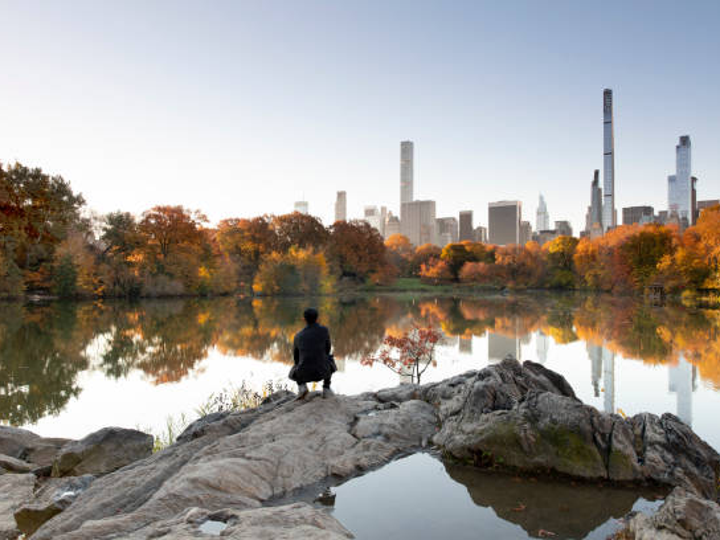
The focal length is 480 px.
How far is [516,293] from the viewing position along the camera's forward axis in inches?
2775

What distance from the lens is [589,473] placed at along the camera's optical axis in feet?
18.9

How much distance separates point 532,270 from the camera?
77271 millimetres

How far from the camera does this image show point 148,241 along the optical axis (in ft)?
167

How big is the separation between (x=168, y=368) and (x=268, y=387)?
5089 mm

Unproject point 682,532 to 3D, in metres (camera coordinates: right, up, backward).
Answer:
(2.46, -2.01, -3.71)

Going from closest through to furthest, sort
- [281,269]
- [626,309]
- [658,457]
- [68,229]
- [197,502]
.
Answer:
[197,502]
[658,457]
[626,309]
[68,229]
[281,269]

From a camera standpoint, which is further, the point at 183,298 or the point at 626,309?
the point at 183,298

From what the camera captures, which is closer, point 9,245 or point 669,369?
point 669,369

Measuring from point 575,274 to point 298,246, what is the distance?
42.5 m

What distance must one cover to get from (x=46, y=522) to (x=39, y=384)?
31.4ft

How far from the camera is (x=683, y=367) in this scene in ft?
49.5

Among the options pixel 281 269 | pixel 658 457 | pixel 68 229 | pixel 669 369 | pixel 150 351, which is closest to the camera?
pixel 658 457

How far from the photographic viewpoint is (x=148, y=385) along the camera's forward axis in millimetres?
13136

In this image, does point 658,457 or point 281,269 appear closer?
point 658,457

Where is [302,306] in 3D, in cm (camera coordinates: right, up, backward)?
(-516, -326, -4252)

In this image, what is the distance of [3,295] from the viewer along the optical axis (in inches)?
1568

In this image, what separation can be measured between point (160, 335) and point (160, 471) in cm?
1845

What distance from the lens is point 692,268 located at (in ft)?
149

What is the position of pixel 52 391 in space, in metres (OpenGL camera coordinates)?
(-8.02, -3.16, -12.27)

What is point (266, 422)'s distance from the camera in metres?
6.67

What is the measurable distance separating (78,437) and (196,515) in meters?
6.67

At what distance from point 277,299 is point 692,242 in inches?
1696
